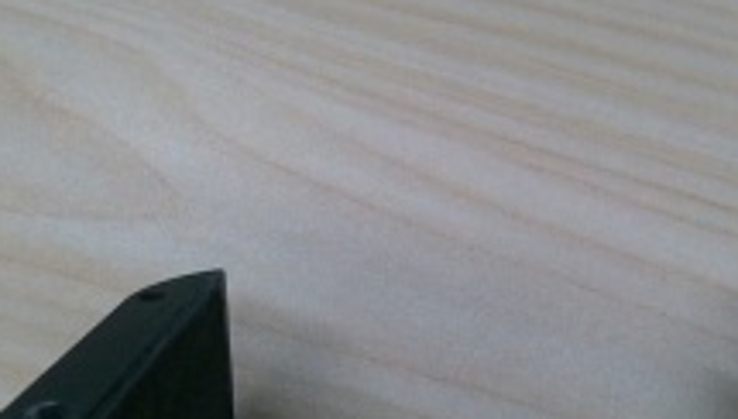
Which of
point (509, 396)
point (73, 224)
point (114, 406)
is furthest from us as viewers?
point (73, 224)

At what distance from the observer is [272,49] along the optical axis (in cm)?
14.2

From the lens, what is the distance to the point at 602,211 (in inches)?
4.64

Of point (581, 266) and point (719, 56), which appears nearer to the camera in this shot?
point (581, 266)

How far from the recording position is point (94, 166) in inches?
5.12

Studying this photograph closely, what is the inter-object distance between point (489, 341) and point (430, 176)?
31 millimetres

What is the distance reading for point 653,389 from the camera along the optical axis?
0.10 metres

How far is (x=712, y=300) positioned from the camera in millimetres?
108

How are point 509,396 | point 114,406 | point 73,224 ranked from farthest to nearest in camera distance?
point 73,224 > point 509,396 > point 114,406

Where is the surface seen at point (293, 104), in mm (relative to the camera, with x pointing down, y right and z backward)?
(-18, -13, -135)

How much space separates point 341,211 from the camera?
0.12 metres

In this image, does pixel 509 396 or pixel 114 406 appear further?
pixel 509 396

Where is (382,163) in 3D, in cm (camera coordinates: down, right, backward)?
(-0.8, 0.3, -12.6)

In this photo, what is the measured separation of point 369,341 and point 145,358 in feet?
0.14

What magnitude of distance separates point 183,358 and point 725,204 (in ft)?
0.29

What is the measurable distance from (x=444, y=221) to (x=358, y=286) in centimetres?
1.8

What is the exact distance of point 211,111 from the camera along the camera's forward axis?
13.5 centimetres

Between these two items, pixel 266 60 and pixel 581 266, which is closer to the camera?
pixel 581 266

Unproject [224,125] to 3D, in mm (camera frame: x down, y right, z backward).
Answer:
(-14, -25, -133)

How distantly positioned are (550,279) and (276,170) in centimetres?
4.9

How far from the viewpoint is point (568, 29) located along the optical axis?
0.14 metres

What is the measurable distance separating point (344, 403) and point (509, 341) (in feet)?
0.08

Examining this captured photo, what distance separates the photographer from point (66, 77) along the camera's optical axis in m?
0.14
